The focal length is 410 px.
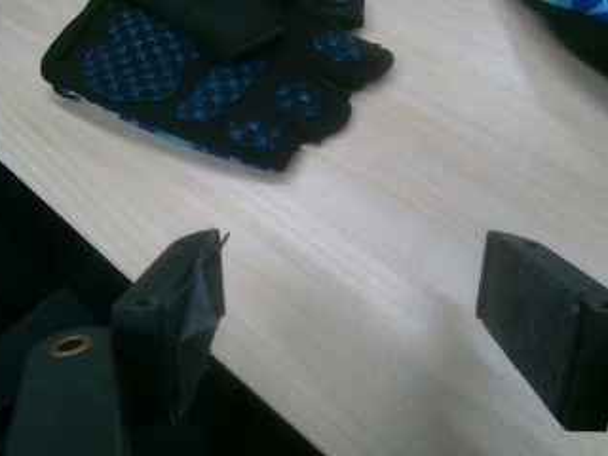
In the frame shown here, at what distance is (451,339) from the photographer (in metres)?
0.12

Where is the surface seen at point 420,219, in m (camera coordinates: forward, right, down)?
(0.131, 0.037, -0.003)

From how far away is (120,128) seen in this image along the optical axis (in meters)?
0.16

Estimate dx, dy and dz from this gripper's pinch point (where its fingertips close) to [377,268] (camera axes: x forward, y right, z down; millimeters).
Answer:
(14, 11, 6)

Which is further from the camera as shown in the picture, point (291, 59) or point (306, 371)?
point (291, 59)

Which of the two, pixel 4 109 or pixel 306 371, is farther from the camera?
pixel 4 109

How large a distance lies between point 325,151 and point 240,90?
0.04 m

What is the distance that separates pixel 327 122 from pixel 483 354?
0.09 m

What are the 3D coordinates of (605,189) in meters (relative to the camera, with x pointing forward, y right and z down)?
(0.128, 0.095, -0.012)

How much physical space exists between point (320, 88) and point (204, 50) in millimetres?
48

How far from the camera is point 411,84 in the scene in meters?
0.15

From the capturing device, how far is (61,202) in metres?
0.15

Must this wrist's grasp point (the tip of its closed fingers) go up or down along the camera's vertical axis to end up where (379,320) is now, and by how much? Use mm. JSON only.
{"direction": "down", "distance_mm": 20}

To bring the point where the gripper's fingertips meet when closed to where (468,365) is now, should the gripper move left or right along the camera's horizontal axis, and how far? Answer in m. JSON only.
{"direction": "right", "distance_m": 0.034}

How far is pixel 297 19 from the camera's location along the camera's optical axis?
157mm

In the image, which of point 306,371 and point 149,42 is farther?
point 149,42

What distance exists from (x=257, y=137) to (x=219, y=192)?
0.02m

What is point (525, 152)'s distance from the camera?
0.14m

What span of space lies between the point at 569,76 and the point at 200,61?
0.14 m

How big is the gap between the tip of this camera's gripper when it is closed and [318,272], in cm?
1.8

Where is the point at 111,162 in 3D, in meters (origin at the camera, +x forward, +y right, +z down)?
(0.154, -0.071, -0.024)

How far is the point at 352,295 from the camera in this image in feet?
0.41

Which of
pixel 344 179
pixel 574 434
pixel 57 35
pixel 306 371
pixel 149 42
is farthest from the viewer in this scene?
pixel 57 35

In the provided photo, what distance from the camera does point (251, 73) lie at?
0.15 metres

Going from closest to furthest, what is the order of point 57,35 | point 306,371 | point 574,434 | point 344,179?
point 574,434
point 306,371
point 344,179
point 57,35

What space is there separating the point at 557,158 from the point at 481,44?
55mm

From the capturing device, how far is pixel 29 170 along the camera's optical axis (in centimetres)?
15.8
